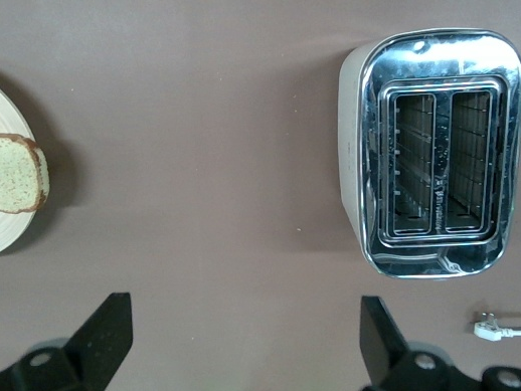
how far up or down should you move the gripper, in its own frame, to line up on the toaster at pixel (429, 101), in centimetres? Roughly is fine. 9 cm up
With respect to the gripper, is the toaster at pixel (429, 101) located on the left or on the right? right
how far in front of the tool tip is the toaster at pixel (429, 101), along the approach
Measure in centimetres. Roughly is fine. 22 cm
